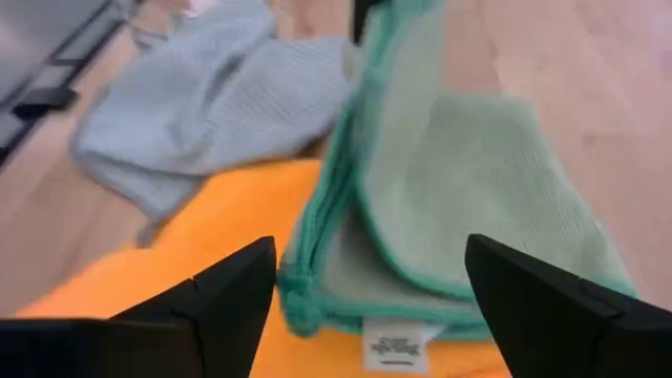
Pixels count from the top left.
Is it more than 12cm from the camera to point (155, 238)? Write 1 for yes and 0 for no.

1

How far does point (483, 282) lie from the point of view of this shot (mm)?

94mm

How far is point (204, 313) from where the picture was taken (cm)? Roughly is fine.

6cm

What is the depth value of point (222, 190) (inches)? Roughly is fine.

10in

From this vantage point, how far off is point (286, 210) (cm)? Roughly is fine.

22cm

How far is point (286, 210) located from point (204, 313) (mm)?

160mm

